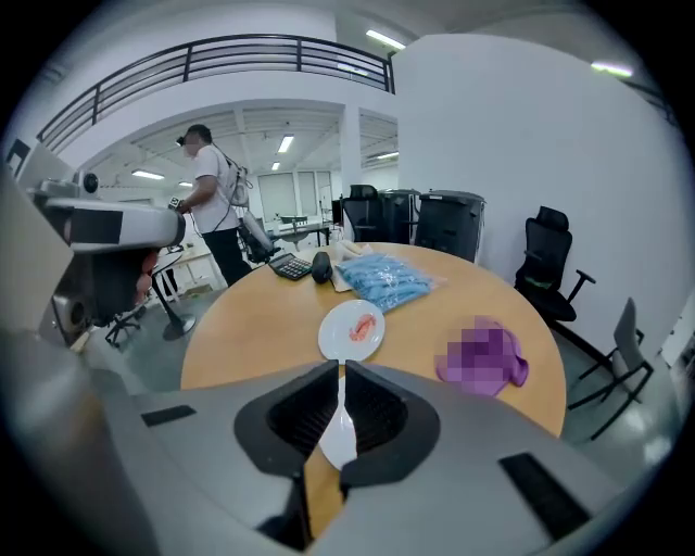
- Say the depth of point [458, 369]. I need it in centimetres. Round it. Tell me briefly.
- Its depth is about 22cm.
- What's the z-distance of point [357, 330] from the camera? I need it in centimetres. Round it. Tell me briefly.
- The depth is 32cm.
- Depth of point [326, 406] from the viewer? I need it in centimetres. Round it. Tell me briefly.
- Somewhere near 9cm.
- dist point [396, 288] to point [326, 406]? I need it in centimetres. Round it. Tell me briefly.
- The distance is about 34cm.
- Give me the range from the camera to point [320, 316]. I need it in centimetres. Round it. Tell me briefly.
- I'd say 37cm.
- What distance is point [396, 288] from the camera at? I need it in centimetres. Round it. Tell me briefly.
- Around 39cm.
